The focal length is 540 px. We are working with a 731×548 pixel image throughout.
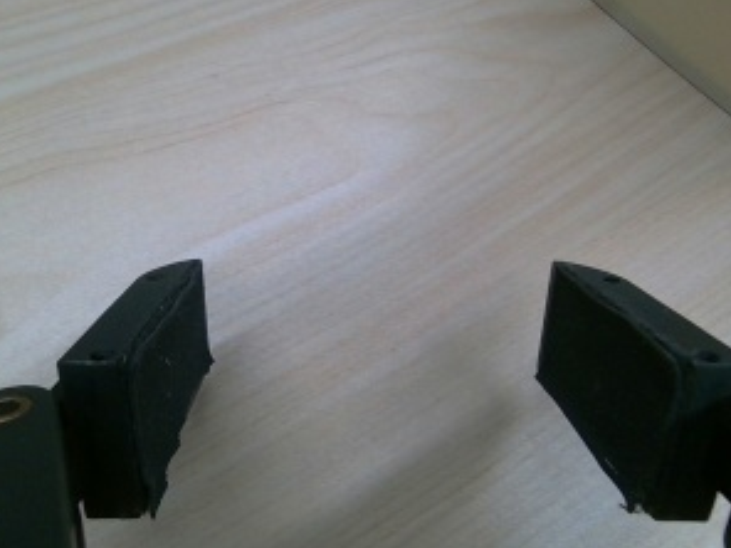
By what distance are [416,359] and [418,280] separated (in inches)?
0.73

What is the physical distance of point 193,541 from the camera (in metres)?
0.094

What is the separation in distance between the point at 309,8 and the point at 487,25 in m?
0.053

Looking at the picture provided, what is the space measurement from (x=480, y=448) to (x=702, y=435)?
46mm

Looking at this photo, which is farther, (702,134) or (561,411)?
(702,134)

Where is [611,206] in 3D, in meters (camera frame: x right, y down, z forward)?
(0.062, -0.017, 0.139)

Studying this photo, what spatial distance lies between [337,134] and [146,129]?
0.157ft

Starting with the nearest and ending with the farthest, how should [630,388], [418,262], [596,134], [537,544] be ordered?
[630,388], [537,544], [418,262], [596,134]

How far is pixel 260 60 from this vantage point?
0.475 feet

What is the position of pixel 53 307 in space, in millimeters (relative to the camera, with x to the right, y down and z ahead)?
(-66, 7, 108)

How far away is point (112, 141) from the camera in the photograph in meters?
0.127

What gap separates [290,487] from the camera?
0.328 feet

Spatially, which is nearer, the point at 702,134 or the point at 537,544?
the point at 537,544

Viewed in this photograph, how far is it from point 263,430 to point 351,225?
0.050 m

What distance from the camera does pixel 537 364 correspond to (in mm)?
117

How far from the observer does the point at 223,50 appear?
145mm

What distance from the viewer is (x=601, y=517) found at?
10.6 centimetres

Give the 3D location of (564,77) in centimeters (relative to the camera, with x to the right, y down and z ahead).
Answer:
(5.7, -5.6, 15.7)

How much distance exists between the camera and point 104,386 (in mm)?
62

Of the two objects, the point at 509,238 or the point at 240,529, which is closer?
the point at 240,529

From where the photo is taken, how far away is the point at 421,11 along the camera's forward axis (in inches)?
6.35

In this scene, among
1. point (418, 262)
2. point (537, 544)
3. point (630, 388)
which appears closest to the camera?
point (630, 388)

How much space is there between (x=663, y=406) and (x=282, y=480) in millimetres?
65
